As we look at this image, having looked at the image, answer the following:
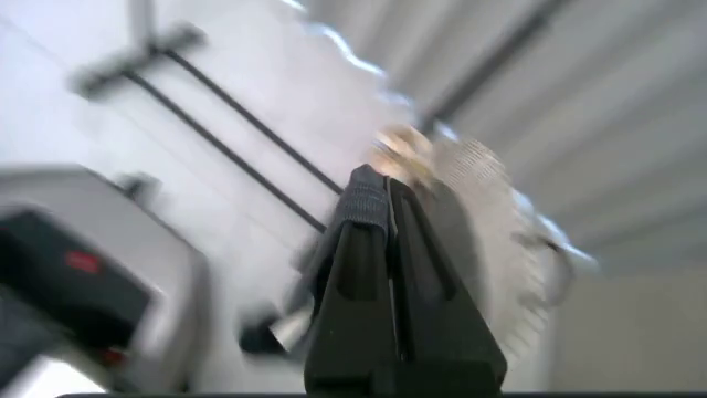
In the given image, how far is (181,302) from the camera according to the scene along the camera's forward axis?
0.609m

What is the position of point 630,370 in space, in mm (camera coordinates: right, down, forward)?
(793, 490, 997)

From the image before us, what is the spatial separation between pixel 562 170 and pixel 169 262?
51.37 inches

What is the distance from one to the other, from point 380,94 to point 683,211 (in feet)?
3.735

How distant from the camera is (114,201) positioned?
2.051 ft

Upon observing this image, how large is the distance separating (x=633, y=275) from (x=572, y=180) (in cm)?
37.3

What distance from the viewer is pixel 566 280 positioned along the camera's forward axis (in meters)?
1.370

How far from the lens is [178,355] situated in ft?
1.957

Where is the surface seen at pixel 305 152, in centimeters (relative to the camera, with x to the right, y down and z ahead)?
(-14.7, -15.0, 114.6)

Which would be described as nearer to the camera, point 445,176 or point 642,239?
point 445,176

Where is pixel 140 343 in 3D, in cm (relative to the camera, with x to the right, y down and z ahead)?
(-33.6, 23.1, 56.2)

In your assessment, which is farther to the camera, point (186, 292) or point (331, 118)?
point (331, 118)

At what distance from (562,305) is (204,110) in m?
1.404

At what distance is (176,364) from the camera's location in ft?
1.942

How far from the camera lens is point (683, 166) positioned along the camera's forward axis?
3.599 ft

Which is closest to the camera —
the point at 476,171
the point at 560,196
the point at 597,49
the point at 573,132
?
the point at 476,171

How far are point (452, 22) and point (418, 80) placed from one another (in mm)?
249

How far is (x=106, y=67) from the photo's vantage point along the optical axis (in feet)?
3.188

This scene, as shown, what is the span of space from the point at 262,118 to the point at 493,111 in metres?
0.806

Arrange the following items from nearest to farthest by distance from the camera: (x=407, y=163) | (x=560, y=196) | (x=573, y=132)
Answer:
(x=407, y=163) < (x=573, y=132) < (x=560, y=196)

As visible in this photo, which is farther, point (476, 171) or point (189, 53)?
point (189, 53)

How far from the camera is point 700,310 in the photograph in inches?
38.33

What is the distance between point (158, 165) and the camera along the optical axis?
929 mm
